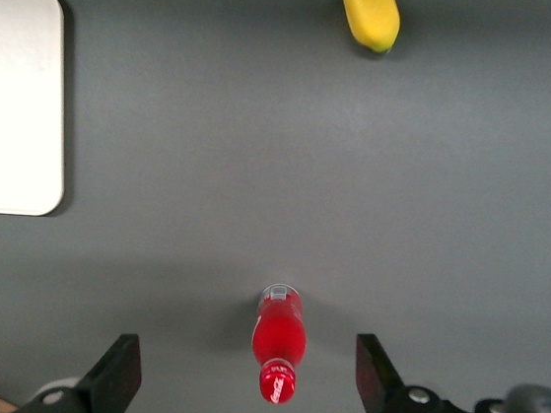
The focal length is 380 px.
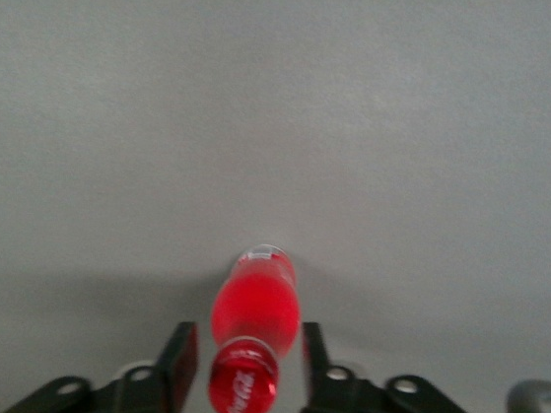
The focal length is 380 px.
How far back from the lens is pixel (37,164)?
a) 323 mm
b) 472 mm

a

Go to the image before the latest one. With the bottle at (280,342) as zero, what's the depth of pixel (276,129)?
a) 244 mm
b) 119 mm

b

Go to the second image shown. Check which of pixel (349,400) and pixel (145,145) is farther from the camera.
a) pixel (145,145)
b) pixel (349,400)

a

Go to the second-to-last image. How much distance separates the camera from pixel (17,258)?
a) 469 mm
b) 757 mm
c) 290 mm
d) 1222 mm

a

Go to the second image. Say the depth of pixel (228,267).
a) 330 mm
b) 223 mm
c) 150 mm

a

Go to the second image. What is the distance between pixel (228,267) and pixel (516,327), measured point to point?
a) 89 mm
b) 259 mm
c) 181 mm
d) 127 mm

b

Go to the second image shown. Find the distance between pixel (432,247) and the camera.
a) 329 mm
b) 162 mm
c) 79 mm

a

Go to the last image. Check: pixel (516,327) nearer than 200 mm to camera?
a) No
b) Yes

a

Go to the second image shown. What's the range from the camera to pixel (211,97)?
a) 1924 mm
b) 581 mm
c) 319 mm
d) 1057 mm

c

